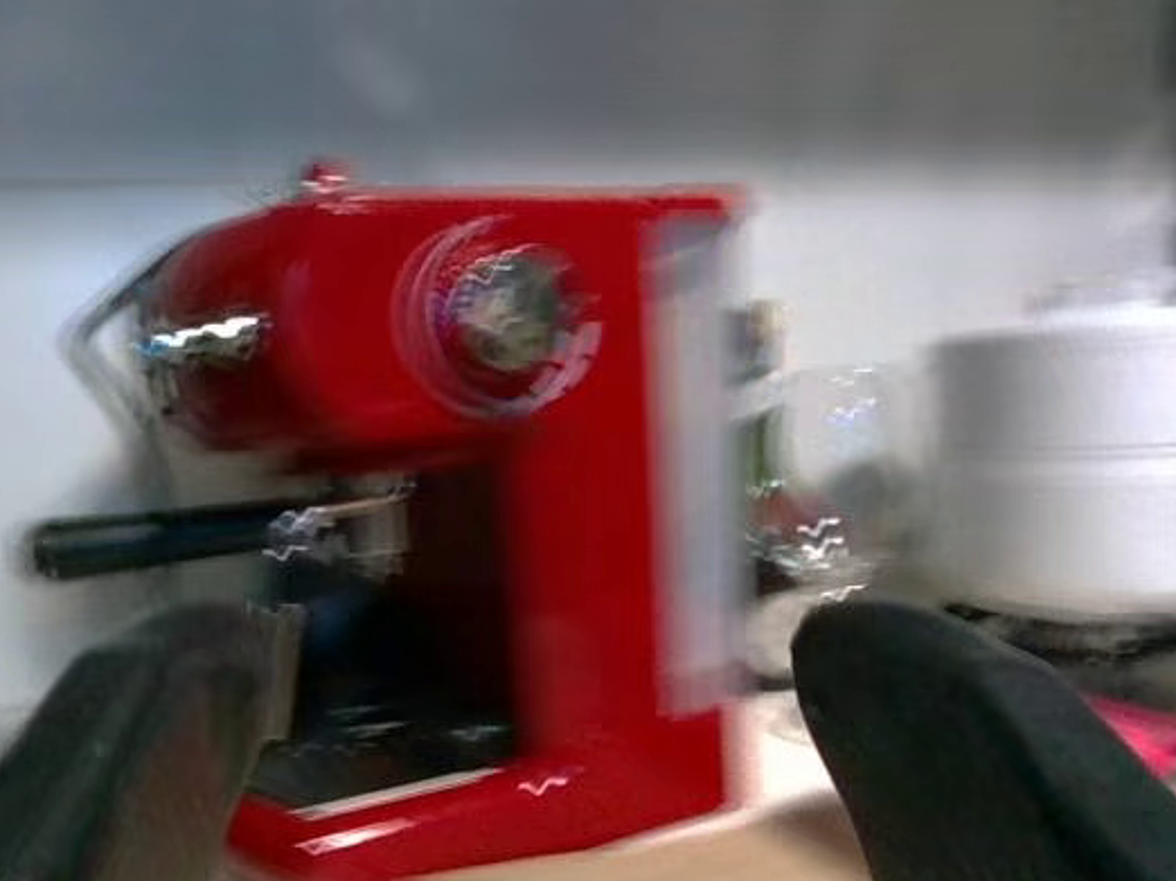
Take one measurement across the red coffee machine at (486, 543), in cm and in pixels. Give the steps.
Physical span ≈ 31.2 cm
Edges: (39, 543), (737, 543)
Span in the image = 737 - 39 = 698 px
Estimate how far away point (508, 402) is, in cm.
34.7
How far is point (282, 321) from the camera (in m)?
0.310
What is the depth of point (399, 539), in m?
0.423
